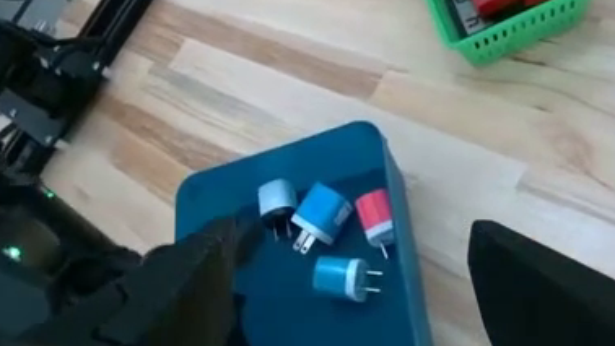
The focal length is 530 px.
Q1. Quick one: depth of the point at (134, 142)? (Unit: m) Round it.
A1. 0.60 m

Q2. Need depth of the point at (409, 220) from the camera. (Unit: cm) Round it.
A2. 42 cm

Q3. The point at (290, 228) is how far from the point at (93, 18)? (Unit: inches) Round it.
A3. 18 in

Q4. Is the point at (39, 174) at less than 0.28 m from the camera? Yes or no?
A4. no

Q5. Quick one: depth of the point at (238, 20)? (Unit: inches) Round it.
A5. 23 in

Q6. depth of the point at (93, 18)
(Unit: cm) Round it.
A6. 71 cm

